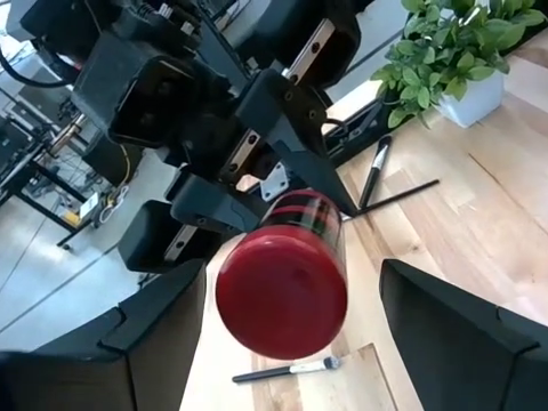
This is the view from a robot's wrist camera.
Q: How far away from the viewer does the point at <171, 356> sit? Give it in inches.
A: about 3.0in
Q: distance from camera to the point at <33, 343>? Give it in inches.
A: about 123.7in
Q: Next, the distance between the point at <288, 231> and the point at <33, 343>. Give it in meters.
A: about 3.902m
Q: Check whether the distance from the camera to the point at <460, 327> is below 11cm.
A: yes
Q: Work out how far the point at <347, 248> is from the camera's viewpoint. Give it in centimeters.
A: about 44.8cm
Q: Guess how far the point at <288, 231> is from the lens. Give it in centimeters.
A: about 9.3cm
